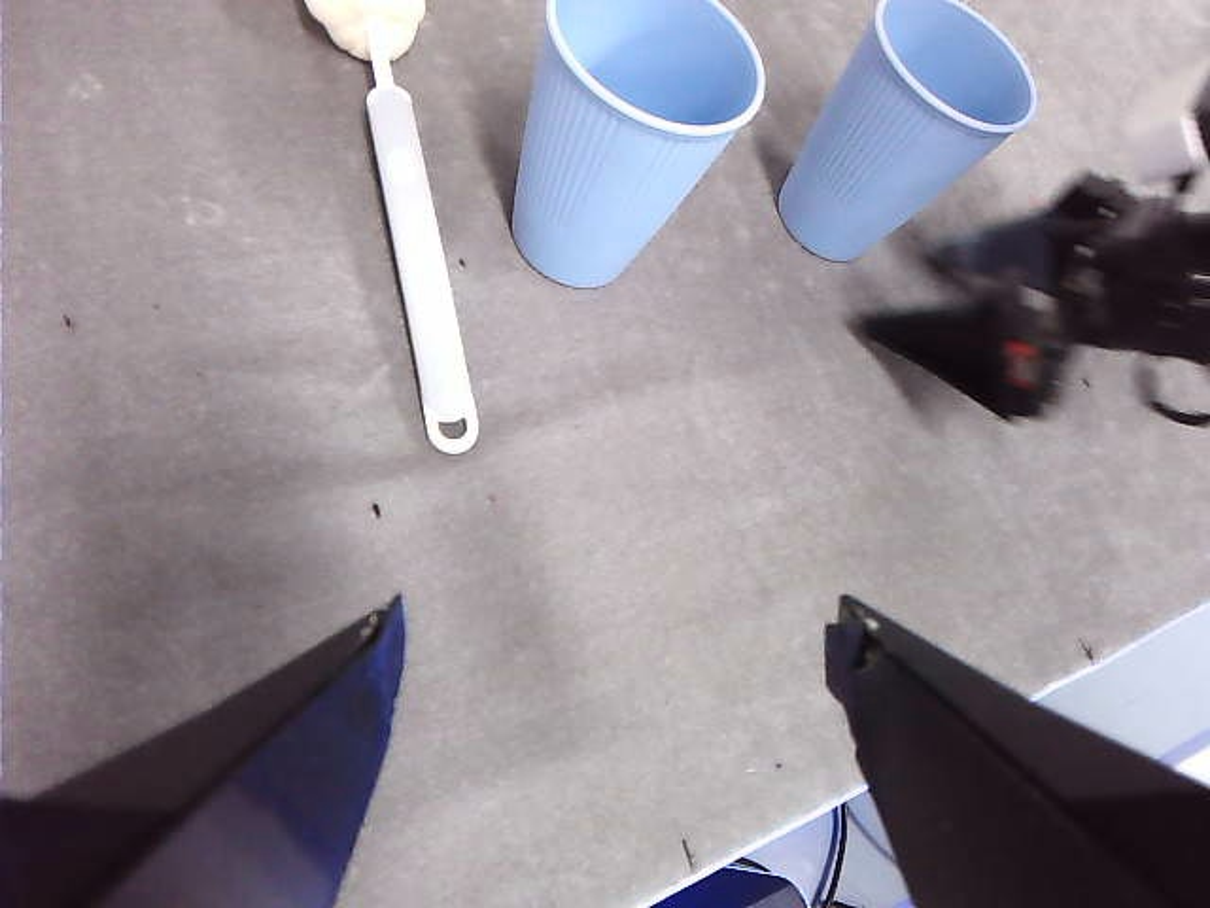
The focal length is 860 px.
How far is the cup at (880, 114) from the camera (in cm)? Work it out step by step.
Actual size ≈ 6.8 cm
Endpoints: (844, 70), (942, 190)
Apparent size = √((942 - 844)² + (190 - 70)²) = 155 px
Distance from the camera = focal length × actual size / apparent size = 860 × 6.8 / 155 = 37.7 cm
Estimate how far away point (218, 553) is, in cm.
28.1
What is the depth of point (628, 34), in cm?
33.6
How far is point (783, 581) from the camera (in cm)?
35.2
